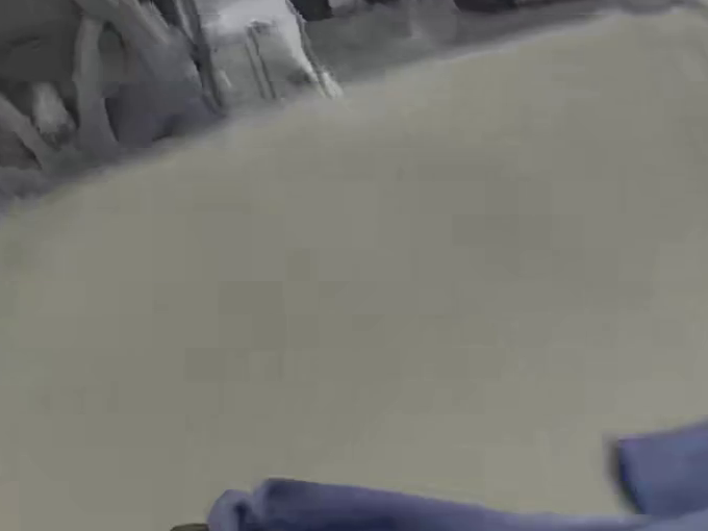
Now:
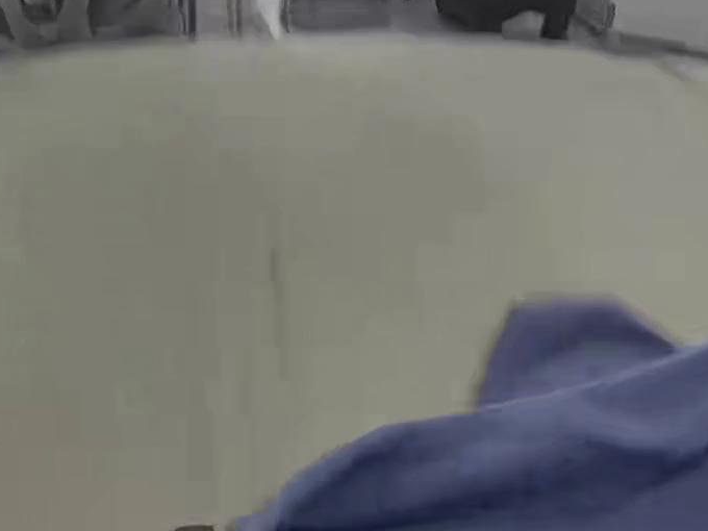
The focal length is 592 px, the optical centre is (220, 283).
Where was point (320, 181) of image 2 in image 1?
[376, 271]
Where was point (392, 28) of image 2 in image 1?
[414, 37]
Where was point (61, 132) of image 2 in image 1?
[108, 271]
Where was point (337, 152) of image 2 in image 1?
[388, 228]
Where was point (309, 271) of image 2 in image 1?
[384, 389]
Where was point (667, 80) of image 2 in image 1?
[703, 22]
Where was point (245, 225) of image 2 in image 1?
[309, 346]
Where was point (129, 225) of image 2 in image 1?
[193, 372]
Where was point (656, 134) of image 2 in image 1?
out of view
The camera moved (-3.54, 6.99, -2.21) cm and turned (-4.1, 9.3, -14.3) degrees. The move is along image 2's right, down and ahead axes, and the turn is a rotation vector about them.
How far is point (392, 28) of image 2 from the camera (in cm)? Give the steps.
Match in image 1: (414, 37)
Lens distortion: too large to triangulate
Depth by eye ≈ 263.6 cm
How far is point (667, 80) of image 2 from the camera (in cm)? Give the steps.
Match in image 1: (703, 22)
Lens distortion: too large to triangulate
Depth by eye ≈ 77.3 cm
